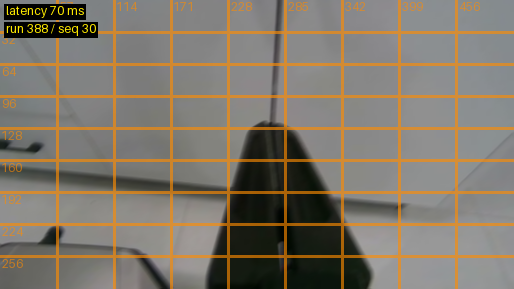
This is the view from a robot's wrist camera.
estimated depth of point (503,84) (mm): 458
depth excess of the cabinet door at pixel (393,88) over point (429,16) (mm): 100
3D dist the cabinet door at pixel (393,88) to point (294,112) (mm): 169
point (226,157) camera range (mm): 669
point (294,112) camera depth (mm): 537
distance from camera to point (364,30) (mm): 400
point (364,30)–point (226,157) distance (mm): 393
